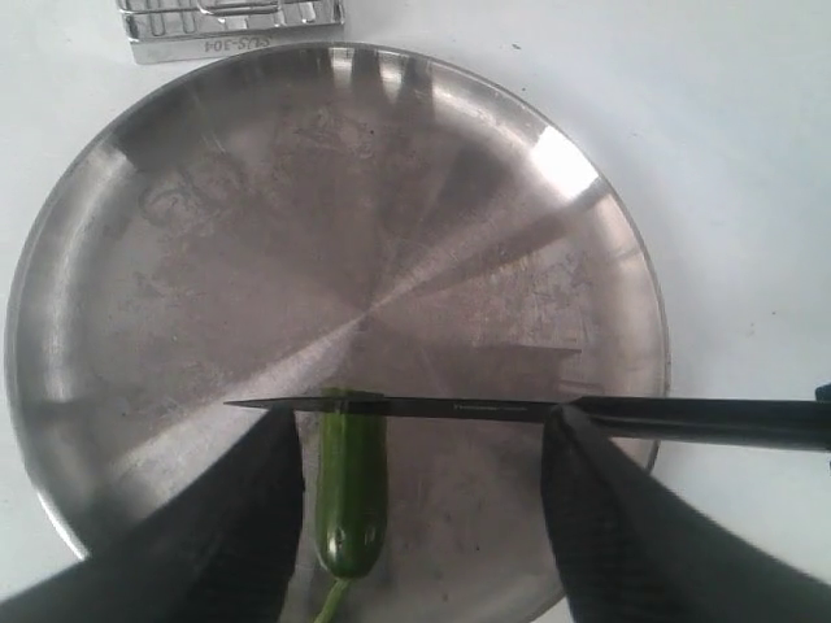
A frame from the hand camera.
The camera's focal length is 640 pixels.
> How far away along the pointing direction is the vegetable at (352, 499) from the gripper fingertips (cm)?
8.3 cm
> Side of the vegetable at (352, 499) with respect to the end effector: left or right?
Left
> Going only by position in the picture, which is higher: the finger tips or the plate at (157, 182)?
The plate at (157, 182)
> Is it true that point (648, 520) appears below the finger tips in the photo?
Yes
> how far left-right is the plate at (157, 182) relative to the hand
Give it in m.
Left by 0.113 m
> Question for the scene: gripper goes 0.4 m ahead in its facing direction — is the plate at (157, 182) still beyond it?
No
